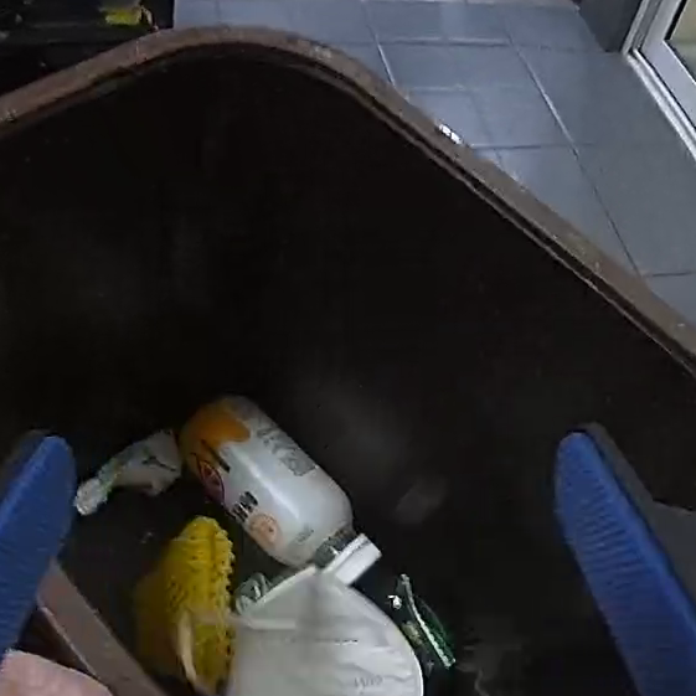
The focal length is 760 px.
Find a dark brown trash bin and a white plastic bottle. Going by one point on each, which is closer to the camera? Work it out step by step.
Dark brown trash bin: pixel (315, 273), depth ≈ 37.4 cm
White plastic bottle: pixel (264, 478), depth ≈ 43.6 cm
Depths: 37.4 < 43.6
Answer: dark brown trash bin
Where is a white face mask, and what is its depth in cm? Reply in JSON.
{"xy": [315, 682], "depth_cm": 34.2}
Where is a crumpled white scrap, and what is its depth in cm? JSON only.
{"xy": [130, 470], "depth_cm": 46.5}
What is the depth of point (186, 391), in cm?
46.4
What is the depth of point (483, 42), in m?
1.535
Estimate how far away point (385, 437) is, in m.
0.407
